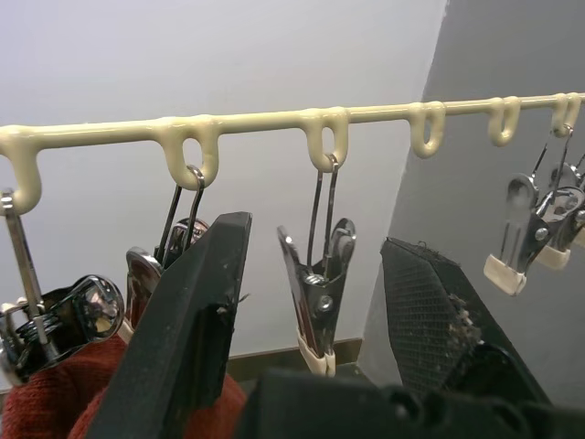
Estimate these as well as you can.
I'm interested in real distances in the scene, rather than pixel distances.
Estimate the distance that separates point (278, 31) and point (487, 104).
55.3 cm.
Of point (46, 58) and point (430, 277), which lies nearer to the camera?
Point (430, 277).
Which is more close to camera, point (278, 31) or point (238, 251)?
Point (238, 251).
Roughly how far is point (351, 16) from point (46, 58) in the actual scene?
52.5 cm.
